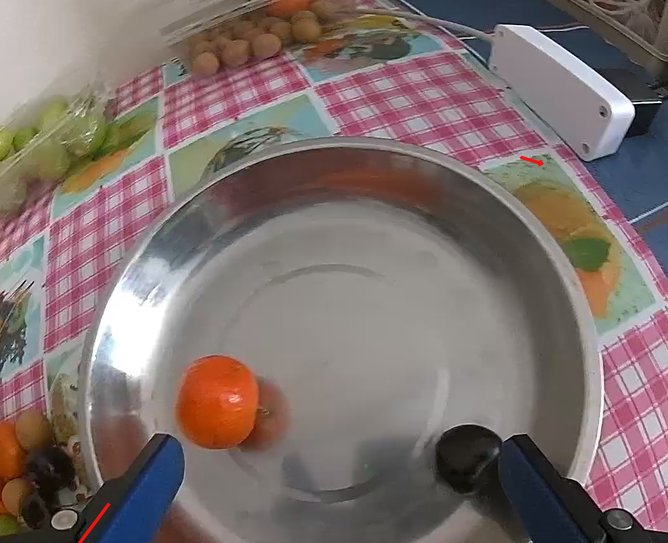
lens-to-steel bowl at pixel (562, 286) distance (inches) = 5.6
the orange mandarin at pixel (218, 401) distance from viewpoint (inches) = 5.5
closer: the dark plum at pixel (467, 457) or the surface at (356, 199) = dark plum at pixel (467, 457)
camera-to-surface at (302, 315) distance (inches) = 7.5
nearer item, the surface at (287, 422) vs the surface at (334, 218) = surface at (287, 422)
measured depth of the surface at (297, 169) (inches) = 8.1
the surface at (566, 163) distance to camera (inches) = 8.3
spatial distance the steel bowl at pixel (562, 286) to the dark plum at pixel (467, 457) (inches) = 3.1
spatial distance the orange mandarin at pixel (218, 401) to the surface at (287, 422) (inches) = 1.6
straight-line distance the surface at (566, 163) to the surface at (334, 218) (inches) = 6.1
